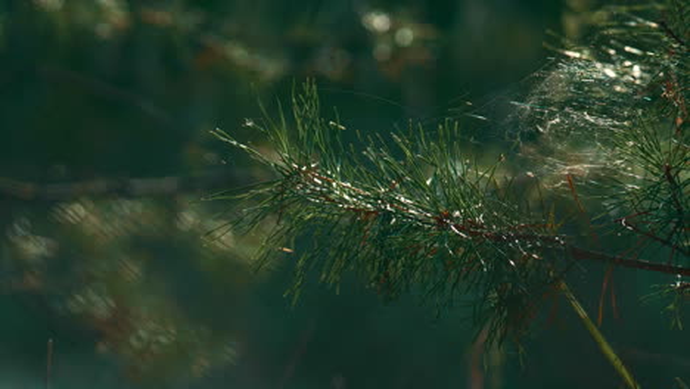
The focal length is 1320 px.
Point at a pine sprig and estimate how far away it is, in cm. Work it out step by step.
Location: (401, 215)
Opposite edges: (215, 133), (552, 280)
Size in pixels = √((552 − 215)² + (280 − 133)²) = 368 px
True size ≈ 21.0 cm
Distance = focal length × true size / size in pixels = 1320 × 21.0 / 368 = 75.3 cm
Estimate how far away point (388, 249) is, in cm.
75.3
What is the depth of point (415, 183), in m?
0.749
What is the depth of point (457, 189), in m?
0.745
